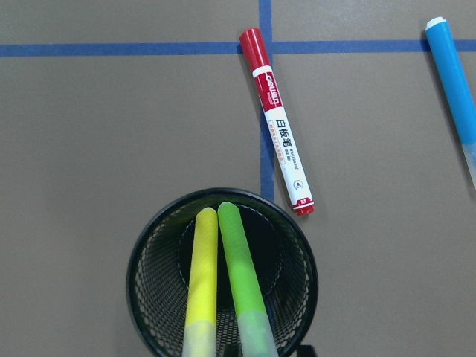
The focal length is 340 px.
Operator: Let me know the length of the red cap near column 251, row 41. Measure in cm.
Robot: I make the red cap near column 251, row 41 about 3.0 centimeters.
Operator: How wide must the gripper open to fit around the red cap near column 251, row 41 in cm?
Robot: Probably around 1.7 centimeters.
